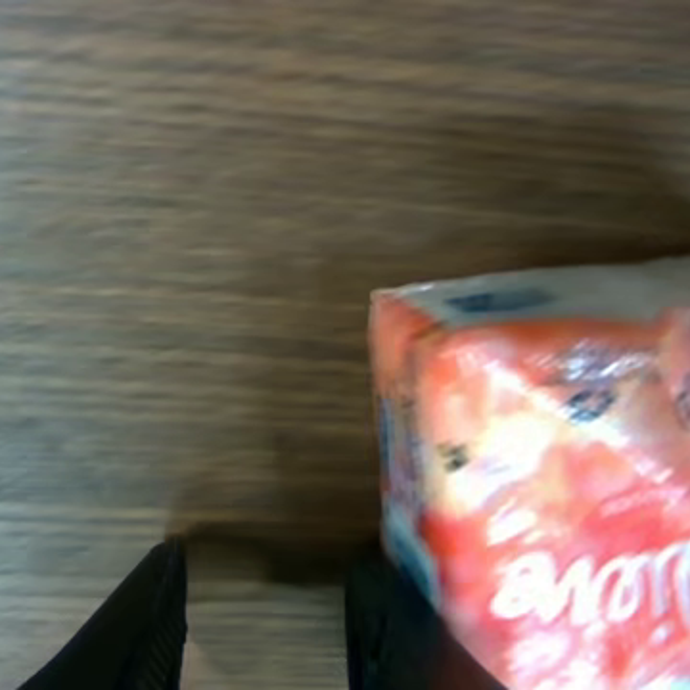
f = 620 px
How far must the end effector travel sideways and vertically to aim directly at the package? (in inches) -> right: 1.4; up: 1.6
